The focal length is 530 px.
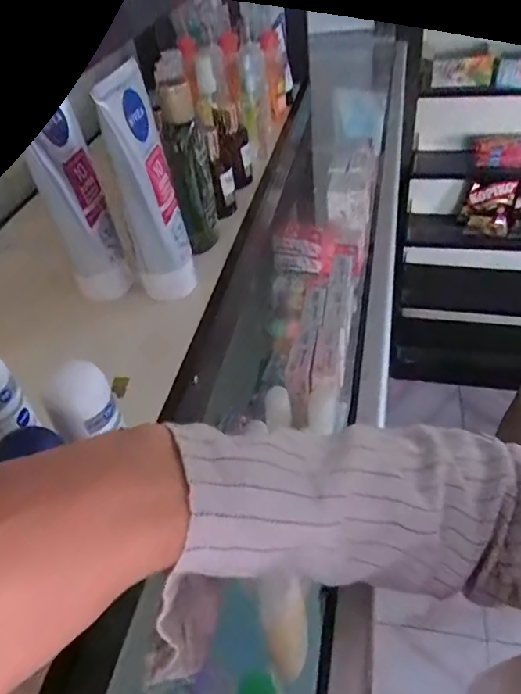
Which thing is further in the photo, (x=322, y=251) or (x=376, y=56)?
(x=376, y=56)

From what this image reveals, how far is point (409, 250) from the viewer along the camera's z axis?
1.610 metres

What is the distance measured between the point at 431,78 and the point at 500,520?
51.80 inches

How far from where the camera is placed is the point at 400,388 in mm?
1893

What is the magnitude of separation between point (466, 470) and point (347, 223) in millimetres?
791

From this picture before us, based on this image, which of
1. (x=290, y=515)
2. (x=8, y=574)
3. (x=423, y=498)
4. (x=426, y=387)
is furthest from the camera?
(x=426, y=387)

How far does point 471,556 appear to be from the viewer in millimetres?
254

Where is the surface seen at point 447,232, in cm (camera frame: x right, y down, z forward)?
(53.0, -32.6, 151.7)

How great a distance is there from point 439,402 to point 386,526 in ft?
5.763

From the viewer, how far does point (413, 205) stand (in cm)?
156.4

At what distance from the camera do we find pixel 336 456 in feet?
0.733

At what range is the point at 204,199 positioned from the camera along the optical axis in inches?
19.70

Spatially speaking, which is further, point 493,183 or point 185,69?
point 493,183

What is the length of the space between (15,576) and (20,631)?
0.017m

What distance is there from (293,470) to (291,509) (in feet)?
0.054

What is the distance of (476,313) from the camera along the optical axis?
179.0 cm

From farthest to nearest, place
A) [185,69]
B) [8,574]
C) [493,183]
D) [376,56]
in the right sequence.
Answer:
[493,183], [376,56], [185,69], [8,574]

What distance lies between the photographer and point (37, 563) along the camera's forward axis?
0.489ft

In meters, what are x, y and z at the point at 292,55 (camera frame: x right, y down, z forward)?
(0.049, -0.438, 0.801)

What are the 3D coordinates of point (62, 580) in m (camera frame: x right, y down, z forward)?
(-0.056, 0.066, 0.151)

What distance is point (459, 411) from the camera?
187.7cm

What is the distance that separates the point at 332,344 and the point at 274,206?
1.199 ft
